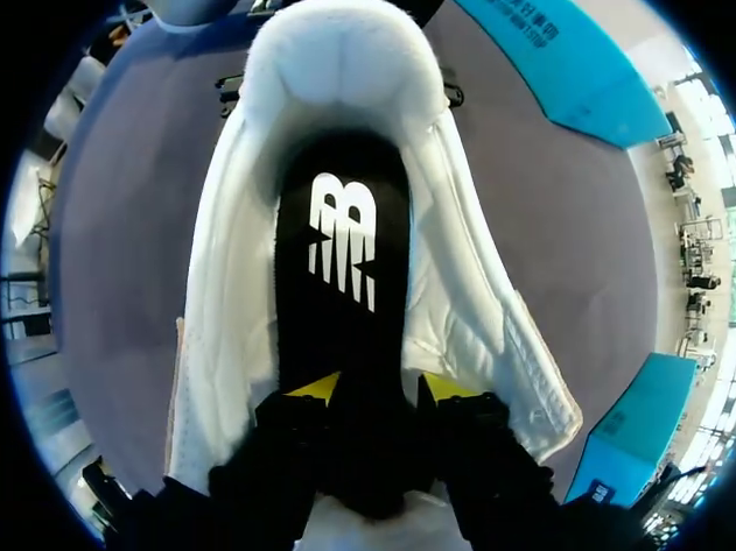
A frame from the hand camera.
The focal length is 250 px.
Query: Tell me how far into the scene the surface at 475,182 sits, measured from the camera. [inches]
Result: 6.2
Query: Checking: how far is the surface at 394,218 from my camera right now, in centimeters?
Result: 10.3
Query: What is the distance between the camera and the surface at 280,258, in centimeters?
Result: 10.4
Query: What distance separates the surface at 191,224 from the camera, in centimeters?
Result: 12.9
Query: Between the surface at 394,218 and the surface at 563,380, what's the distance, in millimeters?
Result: 230
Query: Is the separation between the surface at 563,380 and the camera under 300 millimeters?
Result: Yes.
